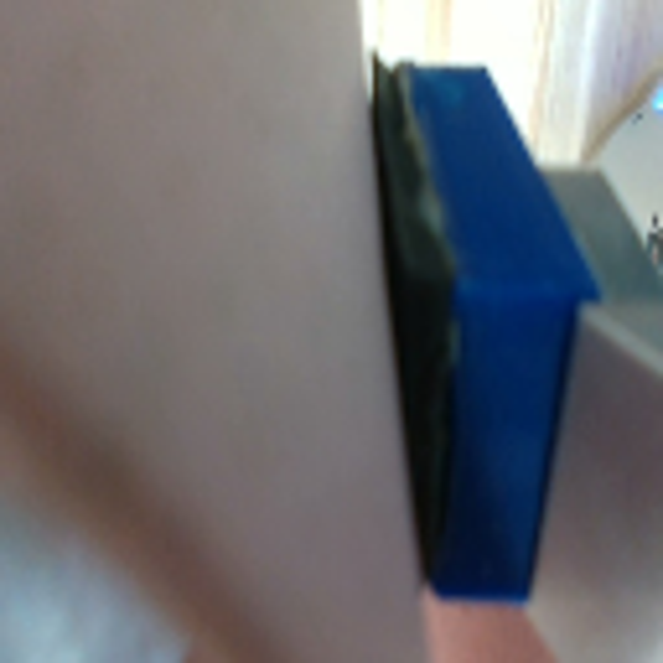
Next, the distance between the spot at pixel (x=551, y=28) and the spot at pixel (x=639, y=132). Give it in cm. 12.0 cm
What's the distance to the spot at pixel (x=639, y=132) from the camera position (cm)? 63.7 cm
If you measured straight from the spot at pixel (x=598, y=95) to the spot at pixel (x=629, y=152) with a ruler, what would you get (cm)? 5.3 cm
Distance, the spot at pixel (x=634, y=163) to the spot at pixel (x=530, y=75) (cm)? 12.7 cm
Does the spot at pixel (x=551, y=28) sit beyond the 100 cm mark from the camera? Write 1 for yes and 0 for no. 0
Is the spot at pixel (x=448, y=54) in excess of 20 cm from the lens? Write 1 for yes and 0 for no. 1
